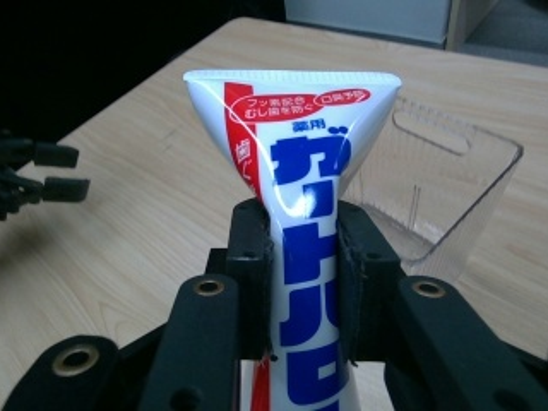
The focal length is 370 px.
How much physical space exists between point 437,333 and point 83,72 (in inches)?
49.36

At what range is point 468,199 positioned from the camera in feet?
0.81

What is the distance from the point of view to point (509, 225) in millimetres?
294

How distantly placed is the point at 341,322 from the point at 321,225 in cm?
2.3

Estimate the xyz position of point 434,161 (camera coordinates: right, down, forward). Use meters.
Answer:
(0.105, -0.029, 0.246)

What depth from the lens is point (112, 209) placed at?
0.40 metres

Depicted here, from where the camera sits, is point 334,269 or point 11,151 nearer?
point 334,269

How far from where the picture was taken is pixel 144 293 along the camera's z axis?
319mm

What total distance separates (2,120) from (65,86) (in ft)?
0.64

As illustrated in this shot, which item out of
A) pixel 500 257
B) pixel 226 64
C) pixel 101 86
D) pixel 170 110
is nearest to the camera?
pixel 500 257

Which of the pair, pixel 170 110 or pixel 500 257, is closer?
pixel 500 257

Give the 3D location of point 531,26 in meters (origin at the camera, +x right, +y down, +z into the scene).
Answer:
(1.036, -0.720, 1.517)

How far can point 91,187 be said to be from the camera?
42.8cm

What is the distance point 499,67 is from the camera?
16.57 inches

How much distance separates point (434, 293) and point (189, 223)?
312 mm

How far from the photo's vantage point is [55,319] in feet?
1.05

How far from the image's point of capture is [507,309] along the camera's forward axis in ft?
0.83
